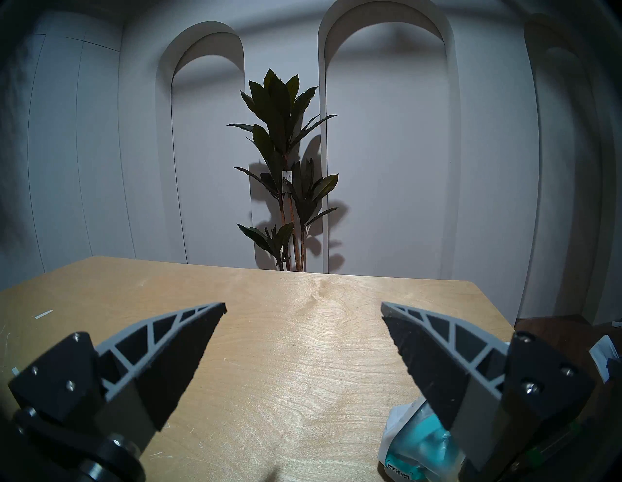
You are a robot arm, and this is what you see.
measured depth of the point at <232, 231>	189.6 centimetres
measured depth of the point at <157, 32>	147.3 centimetres
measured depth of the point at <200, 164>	184.1 centimetres
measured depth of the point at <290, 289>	48.4 centimetres
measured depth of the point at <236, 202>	182.8 centimetres
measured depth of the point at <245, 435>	19.0 centimetres
